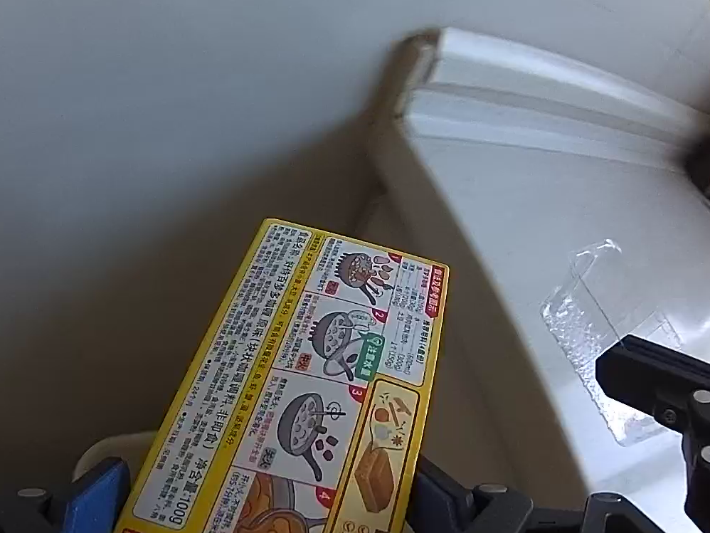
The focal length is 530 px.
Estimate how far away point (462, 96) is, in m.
0.263
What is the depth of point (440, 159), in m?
0.257
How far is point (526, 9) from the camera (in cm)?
23.2
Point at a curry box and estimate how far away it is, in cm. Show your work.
Pixel: (274, 479)
Opposite edges: (168, 410), (413, 471)
Size in pixels = sqrt((413 - 168)**2 + (471 - 410)**2) = 252 px
True size ~ 6.3 cm
Distance from the camera = focal length * true size / size in pixels = 530 * 6.3 / 252 = 13.2 cm
